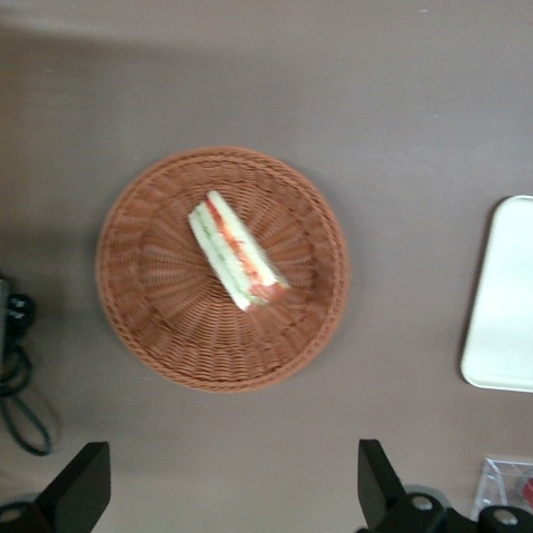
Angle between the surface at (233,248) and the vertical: 53°
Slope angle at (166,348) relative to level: 54°
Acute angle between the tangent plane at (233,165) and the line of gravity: 33°
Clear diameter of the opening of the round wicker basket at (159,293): 273 millimetres
